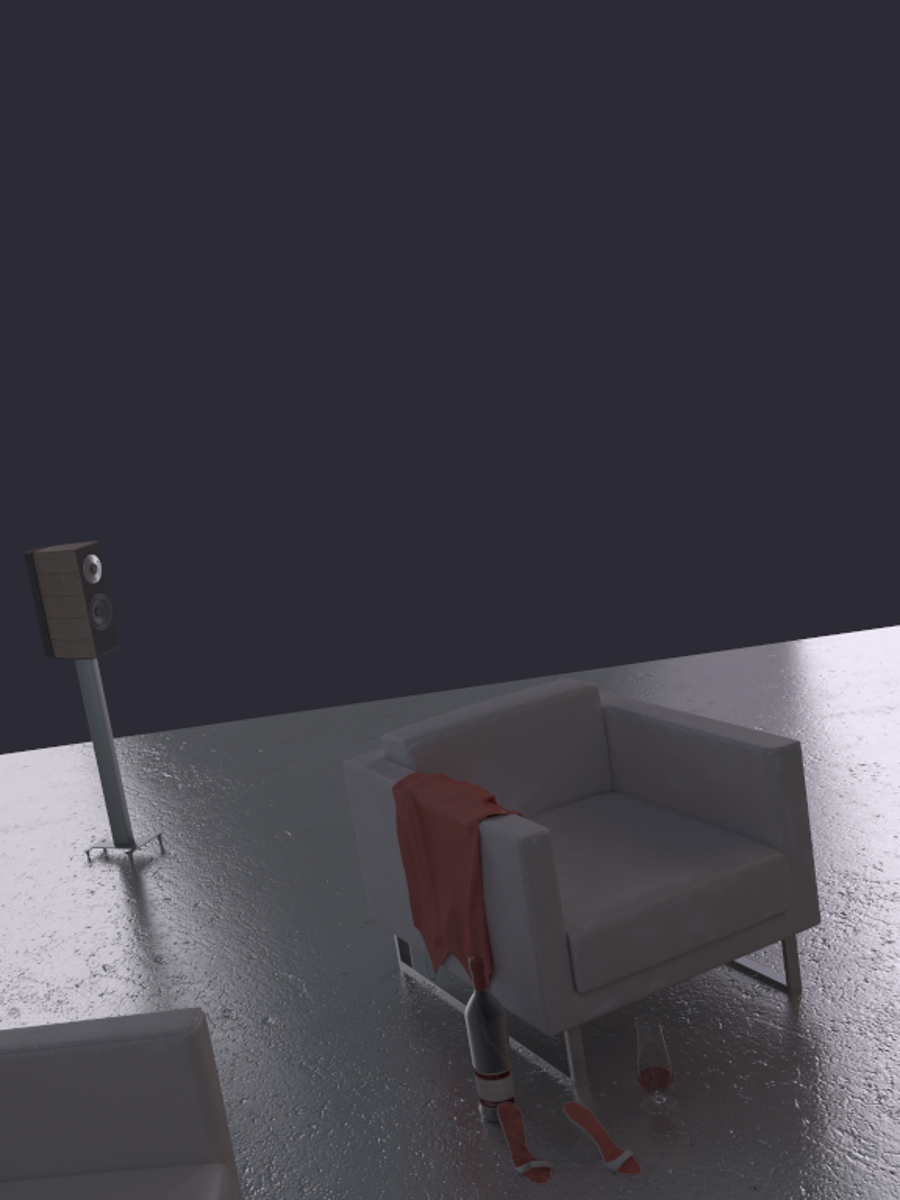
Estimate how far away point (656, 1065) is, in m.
3.439
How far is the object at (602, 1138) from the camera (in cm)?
334.1
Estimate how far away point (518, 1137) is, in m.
3.337
